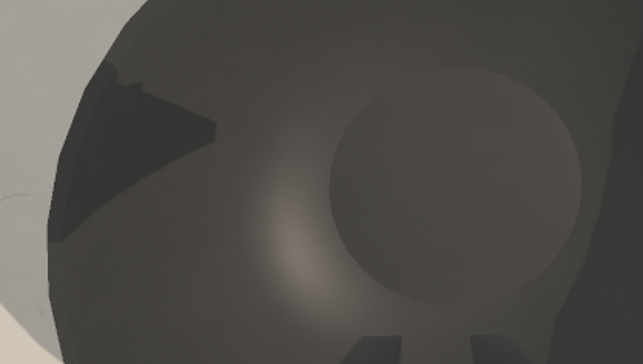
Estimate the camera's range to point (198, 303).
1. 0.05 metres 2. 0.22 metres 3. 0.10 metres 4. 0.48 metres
2
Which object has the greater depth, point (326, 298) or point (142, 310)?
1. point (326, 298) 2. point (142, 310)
1
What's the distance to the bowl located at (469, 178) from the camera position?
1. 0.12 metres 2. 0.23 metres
2
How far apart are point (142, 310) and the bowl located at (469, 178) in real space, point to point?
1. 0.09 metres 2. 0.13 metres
1
